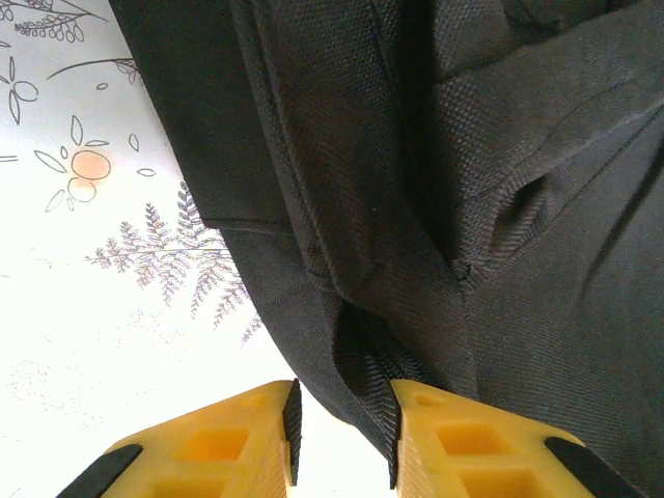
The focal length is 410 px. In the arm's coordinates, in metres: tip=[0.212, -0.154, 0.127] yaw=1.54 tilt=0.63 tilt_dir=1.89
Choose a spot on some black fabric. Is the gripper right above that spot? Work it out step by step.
Black fabric: pixel (458, 182)
Going straight down, the gripper lands at: (200, 276)
Gap right in the picture ≈ 0.034 m
Gap up in the picture ≈ 0.047 m
Picture right, in the arm's axes = (cos(yaw), sin(yaw)) = (cos(1.54), sin(1.54)) = (0.031, 1.000)
Picture up, in the arm's axes = (-sin(yaw), cos(yaw)) = (-1.000, 0.031)
Move = gap right × picture right + gap up × picture up = 0.034 × (0.031, 1.000) + 0.047 × (-1.000, 0.031) = (-0.046, 0.035) m
Target = tip + move = (0.212, -0.154) + (-0.046, 0.035) = (0.166, -0.119) m
Distance to move = √((-0.046)² + 0.035²) = 0.058 m
Lined up (within 0.02 m)? 0.058 ≥ 0.02, so no
